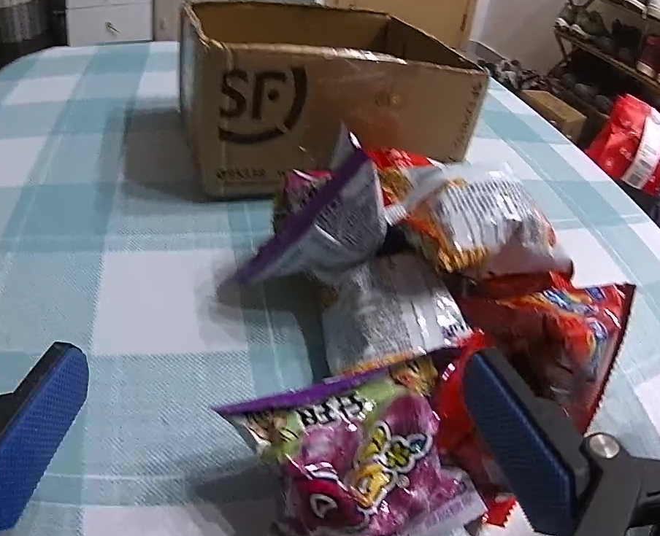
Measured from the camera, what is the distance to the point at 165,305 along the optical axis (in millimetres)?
242

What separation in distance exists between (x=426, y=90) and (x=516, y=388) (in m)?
0.264

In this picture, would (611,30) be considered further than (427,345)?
Yes

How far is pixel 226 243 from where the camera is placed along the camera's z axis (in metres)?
0.289

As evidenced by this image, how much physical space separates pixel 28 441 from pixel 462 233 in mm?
196

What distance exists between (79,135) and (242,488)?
34.8cm

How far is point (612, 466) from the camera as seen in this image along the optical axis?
64mm

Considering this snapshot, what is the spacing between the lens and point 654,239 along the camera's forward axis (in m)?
0.425

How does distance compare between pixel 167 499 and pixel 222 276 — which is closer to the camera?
pixel 167 499

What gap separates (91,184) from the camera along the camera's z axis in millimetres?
310

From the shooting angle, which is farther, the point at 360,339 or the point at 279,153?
the point at 279,153

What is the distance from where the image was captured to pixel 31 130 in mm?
353

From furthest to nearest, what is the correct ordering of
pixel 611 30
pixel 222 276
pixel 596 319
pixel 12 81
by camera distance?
pixel 611 30
pixel 12 81
pixel 222 276
pixel 596 319

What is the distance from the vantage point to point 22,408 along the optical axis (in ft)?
0.232

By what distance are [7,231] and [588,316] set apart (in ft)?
1.175

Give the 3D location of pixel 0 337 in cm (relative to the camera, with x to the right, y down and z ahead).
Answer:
(-17.9, 4.4, 19.6)

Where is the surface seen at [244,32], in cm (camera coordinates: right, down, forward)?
(-8.0, -22.8, 38.6)

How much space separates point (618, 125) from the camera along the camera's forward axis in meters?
1.075

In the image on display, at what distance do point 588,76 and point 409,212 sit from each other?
2223mm

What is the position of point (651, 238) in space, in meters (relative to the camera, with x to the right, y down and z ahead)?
(0.380, -0.022, 0.426)

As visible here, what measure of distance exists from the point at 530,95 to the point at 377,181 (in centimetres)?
201.5

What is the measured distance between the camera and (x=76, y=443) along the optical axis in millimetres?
170

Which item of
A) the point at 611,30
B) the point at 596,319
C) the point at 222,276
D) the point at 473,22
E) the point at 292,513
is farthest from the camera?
the point at 473,22
